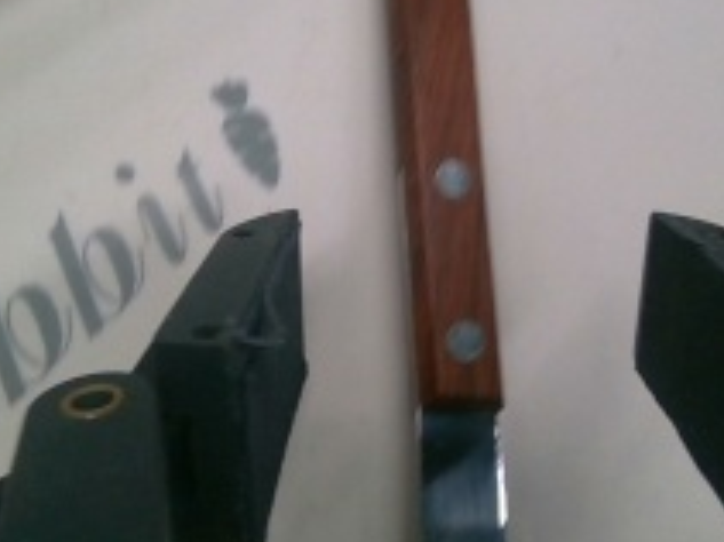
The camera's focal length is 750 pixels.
Question: distance camera point 701,492
No need to be exact. Tell me briefly.
Answer: Depth: 130 mm.

Question: How far apart, point to point, are point 701,492 and point 362,234? No need to be exact. Tell me briefly.
Answer: 76 mm

Question: What's the camera's distance to point 207,166? No need to be exact. Tell me briefly.
Answer: 124 mm or so.

Question: How far would I have to move to get from point 482,214 to point 588,231 in a straight line? No need to be exact. Answer in a sentence.
Answer: The distance is about 30 mm.

